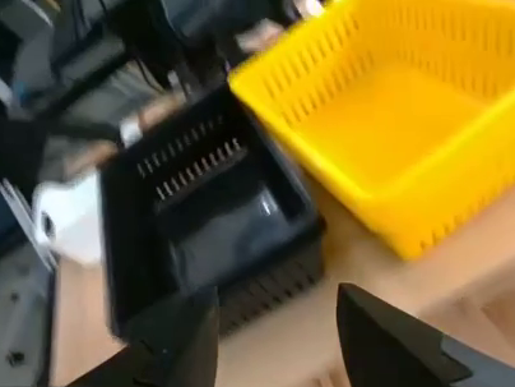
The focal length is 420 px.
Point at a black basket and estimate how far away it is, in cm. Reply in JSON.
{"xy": [213, 221], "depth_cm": 28.3}
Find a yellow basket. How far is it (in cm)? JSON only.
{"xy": [411, 93], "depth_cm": 25.8}
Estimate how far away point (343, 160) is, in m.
0.262
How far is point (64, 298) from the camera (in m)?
0.612
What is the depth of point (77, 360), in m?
0.521
